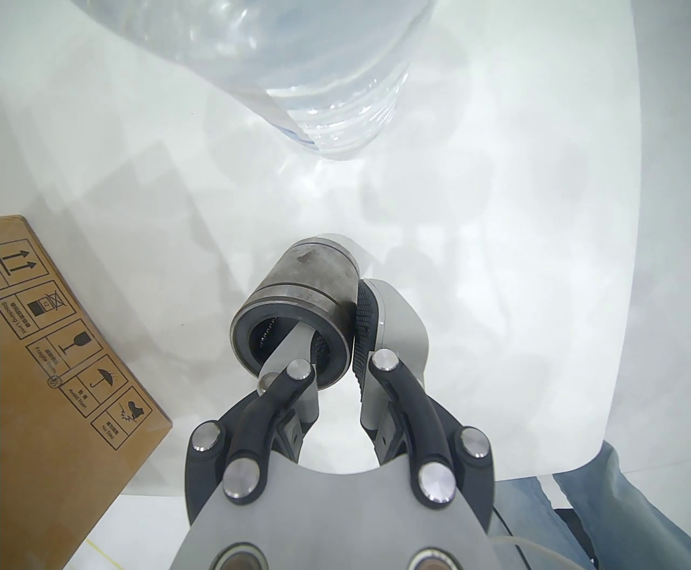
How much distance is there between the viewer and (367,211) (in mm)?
166

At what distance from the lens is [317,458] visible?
0.268 metres

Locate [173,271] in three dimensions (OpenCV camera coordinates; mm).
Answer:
(-130, -15, 203)

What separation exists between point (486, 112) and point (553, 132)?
0.039 meters

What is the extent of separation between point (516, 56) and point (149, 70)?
0.687 ft

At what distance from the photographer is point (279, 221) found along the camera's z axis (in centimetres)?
17.6

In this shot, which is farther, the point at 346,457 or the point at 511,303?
the point at 346,457

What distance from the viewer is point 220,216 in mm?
180

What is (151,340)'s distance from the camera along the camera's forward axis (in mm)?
234

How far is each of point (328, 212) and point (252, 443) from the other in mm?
135

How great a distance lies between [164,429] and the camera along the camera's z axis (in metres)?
0.269

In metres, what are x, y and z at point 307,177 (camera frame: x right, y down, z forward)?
(-0.020, -0.070, 0.162)

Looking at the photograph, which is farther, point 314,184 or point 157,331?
point 157,331

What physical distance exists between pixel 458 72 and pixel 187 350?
11.01 inches

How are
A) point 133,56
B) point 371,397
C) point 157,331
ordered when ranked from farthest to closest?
1. point 157,331
2. point 133,56
3. point 371,397

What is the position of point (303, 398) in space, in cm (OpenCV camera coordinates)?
(-1.1, 3.2, 8.0)

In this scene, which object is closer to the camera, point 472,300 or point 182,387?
point 472,300

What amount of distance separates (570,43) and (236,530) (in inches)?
9.42

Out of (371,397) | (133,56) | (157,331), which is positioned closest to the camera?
(371,397)

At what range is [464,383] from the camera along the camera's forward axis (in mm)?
208

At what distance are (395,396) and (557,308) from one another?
0.538ft

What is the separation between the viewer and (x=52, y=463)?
175 mm

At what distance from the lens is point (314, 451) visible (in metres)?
0.265
